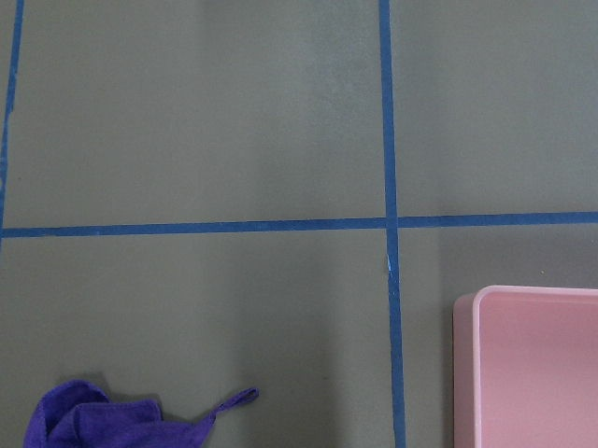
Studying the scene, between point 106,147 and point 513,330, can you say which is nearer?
point 513,330

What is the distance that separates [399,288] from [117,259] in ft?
0.91

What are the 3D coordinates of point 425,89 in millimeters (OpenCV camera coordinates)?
(120, -127, 412)

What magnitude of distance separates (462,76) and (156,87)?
30.6cm

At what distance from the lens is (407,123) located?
1.344 ft

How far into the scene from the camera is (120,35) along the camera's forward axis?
0.46m

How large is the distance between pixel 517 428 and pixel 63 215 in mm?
469

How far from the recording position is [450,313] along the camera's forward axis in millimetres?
383

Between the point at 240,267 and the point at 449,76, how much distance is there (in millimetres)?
270

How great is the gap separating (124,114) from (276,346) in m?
0.28

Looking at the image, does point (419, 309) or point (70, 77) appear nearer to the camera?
point (419, 309)

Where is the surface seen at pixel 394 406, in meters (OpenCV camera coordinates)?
(0.083, 0.161, 0.379)

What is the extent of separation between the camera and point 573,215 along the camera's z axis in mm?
380

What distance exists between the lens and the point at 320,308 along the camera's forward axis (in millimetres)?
398

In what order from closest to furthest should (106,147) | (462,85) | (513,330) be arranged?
1. (513,330)
2. (462,85)
3. (106,147)

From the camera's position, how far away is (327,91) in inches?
16.69

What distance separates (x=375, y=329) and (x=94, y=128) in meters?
0.35

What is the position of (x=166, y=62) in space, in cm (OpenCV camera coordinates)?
(-13.9, -16.8, 45.2)

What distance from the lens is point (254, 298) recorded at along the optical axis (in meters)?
0.41

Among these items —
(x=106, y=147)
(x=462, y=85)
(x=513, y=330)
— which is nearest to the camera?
(x=513, y=330)

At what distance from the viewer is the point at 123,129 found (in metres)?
0.45

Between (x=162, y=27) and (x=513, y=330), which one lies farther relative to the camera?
(x=162, y=27)

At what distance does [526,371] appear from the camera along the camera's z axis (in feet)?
1.20
